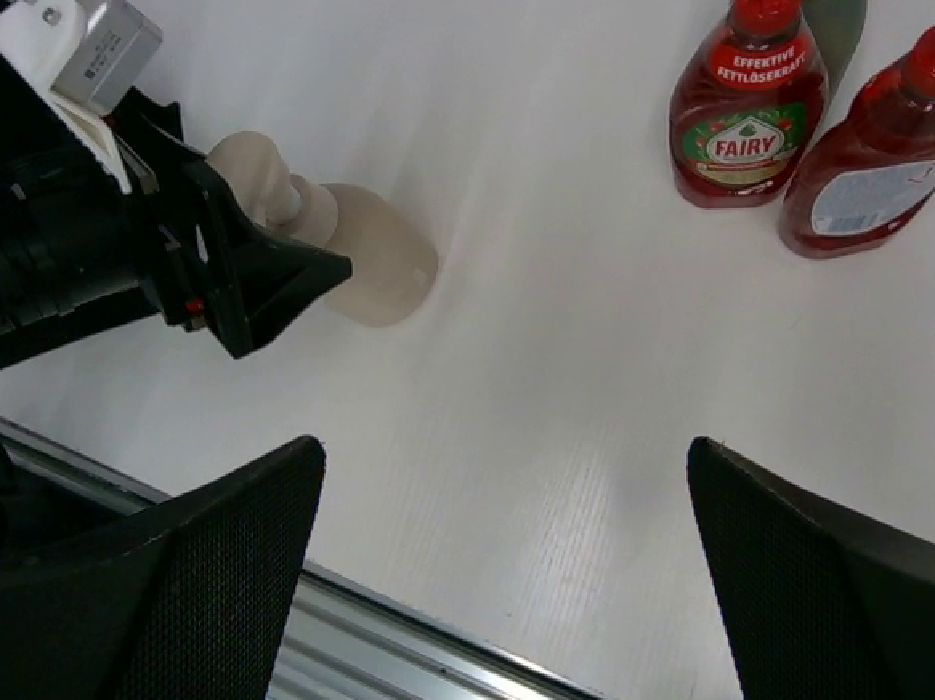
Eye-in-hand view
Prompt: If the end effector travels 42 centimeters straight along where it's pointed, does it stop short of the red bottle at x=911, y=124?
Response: No.

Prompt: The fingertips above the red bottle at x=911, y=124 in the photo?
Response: No.

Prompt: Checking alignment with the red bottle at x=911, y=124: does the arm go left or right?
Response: Right.

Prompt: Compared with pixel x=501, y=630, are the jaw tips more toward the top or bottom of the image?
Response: Top.

